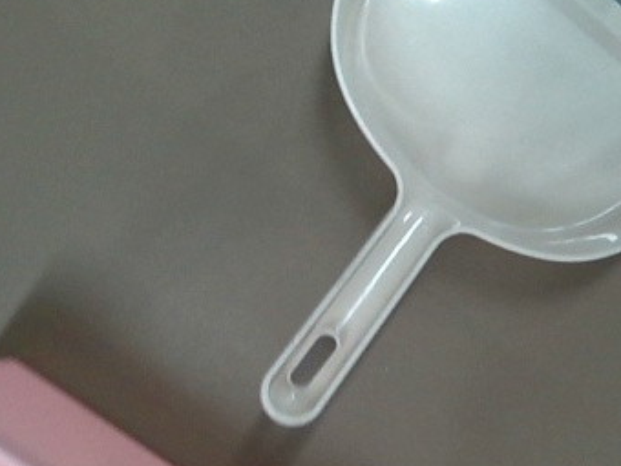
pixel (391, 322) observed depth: 41.8 centimeters
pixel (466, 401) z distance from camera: 41.6 centimeters
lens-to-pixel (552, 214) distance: 40.7 centimeters
